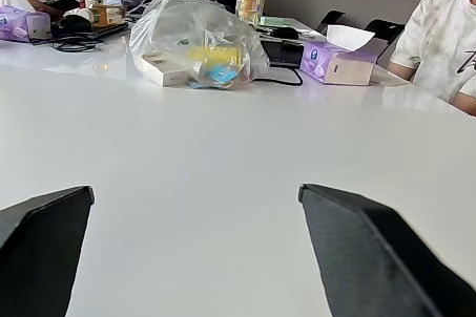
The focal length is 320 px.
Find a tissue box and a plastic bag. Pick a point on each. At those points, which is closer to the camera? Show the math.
Tissue box: pixel (14, 24), depth ≈ 71.4 cm
Plastic bag: pixel (193, 32), depth ≈ 55.0 cm
Depths: 55.0 < 71.4
Answer: plastic bag
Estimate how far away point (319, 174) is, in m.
0.326
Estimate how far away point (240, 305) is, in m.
0.184
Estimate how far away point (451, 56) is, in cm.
80.0
